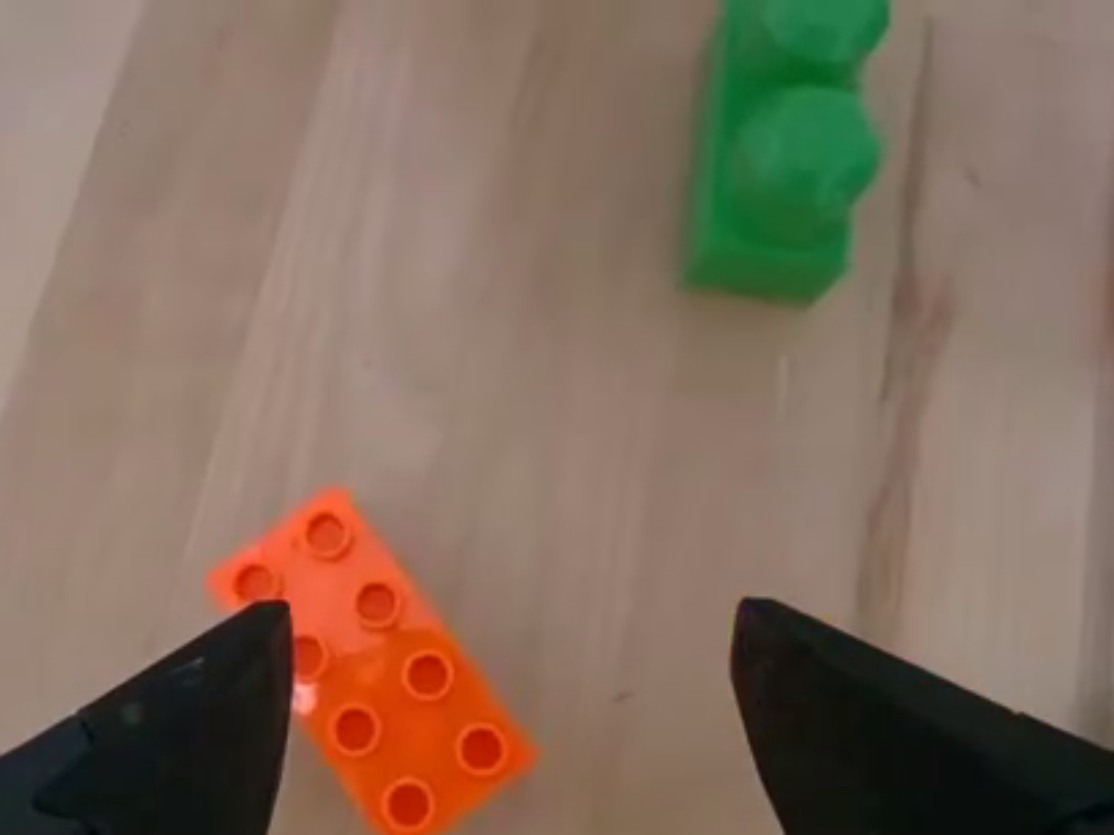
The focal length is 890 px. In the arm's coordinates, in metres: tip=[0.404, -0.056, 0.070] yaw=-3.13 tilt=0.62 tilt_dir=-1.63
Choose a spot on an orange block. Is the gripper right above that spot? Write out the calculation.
Orange block: pixel (370, 672)
Spot straight below the gripper: (473, 685)
Offset right in the image ≈ -0.019 m
Offset up in the image ≈ 0.002 m
Image right, in the arm's axes = (cos(yaw), sin(yaw)) = (cos(-3.13), sin(-3.13)) = (-1.000, -0.012)
Image up, in the arm's axes = (-sin(yaw), cos(yaw)) = (0.012, -1.000)
Move = offset right · image right + offset up · image up = -0.019 · (-1.000, -0.012) + 0.002 · (0.012, -1.000) = (0.019, -0.002) m
Target = tip + move = (0.404, -0.056) + (0.019, -0.002) = (0.423, -0.058) m
Length of the move = √(0.019² + (-0.002)²) = 0.019 m
Lined up (within 0.02 m)? 0.019 < 0.02, so yes
